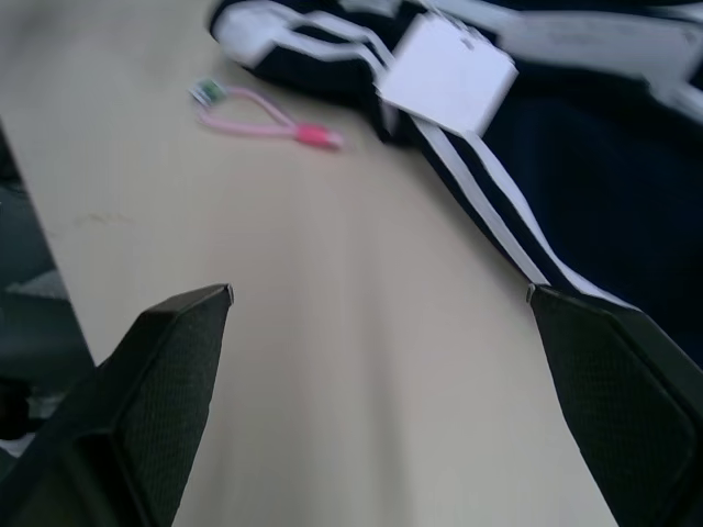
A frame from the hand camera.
Question: Compute the depth of point column 631, row 24 in camera coordinates. Reply in plain English.
Answer: It's about 26.4 cm away.

Question: Depth of point column 327, row 215 from the viewer? Reply in plain English.
Answer: I'd estimate 27.9 cm.

Question: how far point column 612, row 467 from point column 286, row 189
Reply in plain English.
Answer: Estimated: 25.2 cm.

Question: please estimate depth for point column 509, row 47
Reply in plain English.
Answer: It's about 29.4 cm away.

Question: what is distance of point column 376, row 203 to the camera
Reply in plain English.
Answer: I'd say 28.2 cm.

Question: Please tell me the depth of point column 612, row 467 as seen from the camera. Reply in plain English.
Answer: The depth is 7.0 cm.

Question: I need to know: is point column 286, row 189 over 20 cm from the camera? Write 1 for yes and 0 for no.
Answer: 1

Question: Give the depth of point column 259, row 100 relative to the camera. Reply in plain English.
Answer: Maybe 33.8 cm.

